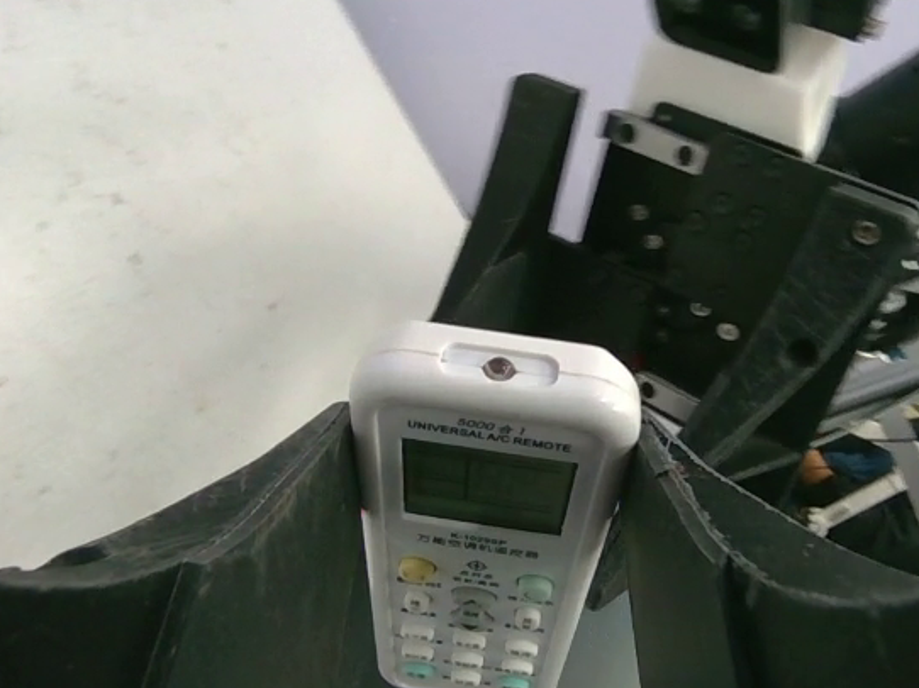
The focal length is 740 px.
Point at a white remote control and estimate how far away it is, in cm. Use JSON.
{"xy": [490, 412], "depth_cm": 11.7}
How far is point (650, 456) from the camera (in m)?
0.115
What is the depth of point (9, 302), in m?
0.300
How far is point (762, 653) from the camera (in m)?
0.061
